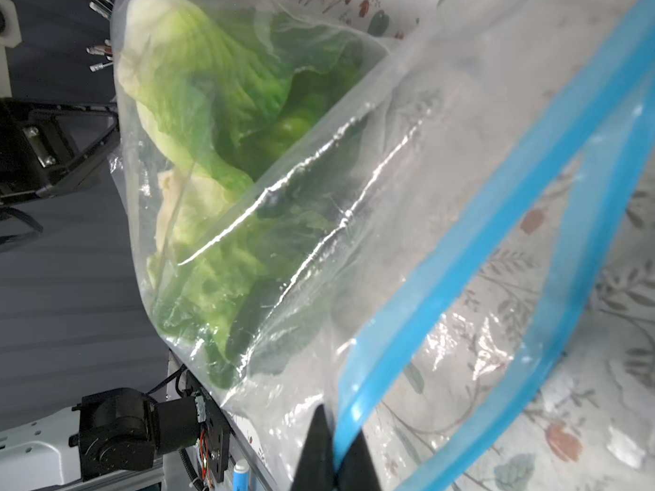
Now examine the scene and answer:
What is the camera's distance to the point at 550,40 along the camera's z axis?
12.6 cm

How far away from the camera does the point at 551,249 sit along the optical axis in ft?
0.405

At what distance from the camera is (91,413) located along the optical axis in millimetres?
395

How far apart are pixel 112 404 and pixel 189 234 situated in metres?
0.366

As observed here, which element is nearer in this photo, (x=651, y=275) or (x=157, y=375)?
(x=651, y=275)

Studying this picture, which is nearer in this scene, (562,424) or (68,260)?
(562,424)

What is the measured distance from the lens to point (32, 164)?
9.22 inches

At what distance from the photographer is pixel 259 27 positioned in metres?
0.157

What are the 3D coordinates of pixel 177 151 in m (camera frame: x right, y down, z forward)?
(-0.074, -0.044, 0.159)

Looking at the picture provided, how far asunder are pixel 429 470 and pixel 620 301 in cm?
11.7

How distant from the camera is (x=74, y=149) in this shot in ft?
0.834

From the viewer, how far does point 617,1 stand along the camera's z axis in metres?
0.108

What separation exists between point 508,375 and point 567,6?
0.467 ft

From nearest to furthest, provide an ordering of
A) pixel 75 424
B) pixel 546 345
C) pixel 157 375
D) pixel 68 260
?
pixel 546 345
pixel 75 424
pixel 68 260
pixel 157 375

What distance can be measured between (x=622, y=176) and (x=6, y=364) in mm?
834

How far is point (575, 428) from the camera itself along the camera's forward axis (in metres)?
0.115

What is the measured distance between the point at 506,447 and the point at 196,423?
435 millimetres

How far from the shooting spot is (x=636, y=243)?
0.103 m

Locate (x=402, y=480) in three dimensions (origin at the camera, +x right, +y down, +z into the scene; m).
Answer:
(0.042, 0.123, 0.177)

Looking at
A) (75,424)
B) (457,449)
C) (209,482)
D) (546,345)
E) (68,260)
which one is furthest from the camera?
(68,260)

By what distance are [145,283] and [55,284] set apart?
0.557 m

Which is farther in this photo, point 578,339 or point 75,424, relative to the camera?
point 75,424

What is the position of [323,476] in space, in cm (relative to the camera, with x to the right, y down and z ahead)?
(-0.1, 4.6, 6.8)
